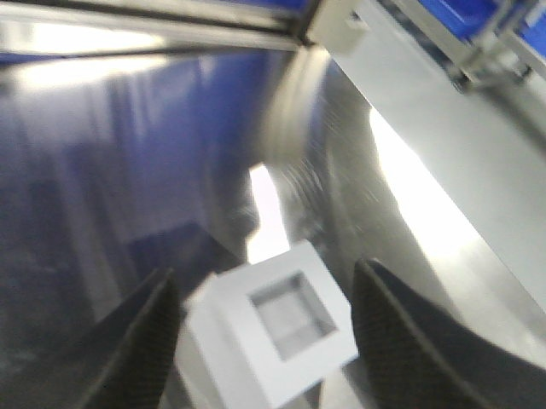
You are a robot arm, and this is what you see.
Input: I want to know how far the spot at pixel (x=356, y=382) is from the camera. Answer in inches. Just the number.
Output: 14.2
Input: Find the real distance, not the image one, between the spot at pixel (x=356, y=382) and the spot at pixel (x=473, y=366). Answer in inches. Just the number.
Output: 12.8
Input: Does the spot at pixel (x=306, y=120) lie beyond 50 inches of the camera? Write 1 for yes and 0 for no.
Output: 0
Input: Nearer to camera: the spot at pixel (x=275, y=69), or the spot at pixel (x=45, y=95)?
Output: spot at pixel (x=45, y=95)
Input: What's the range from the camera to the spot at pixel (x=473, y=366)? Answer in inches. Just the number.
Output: 2.7
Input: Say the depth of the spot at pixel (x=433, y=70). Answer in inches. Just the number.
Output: 96.1
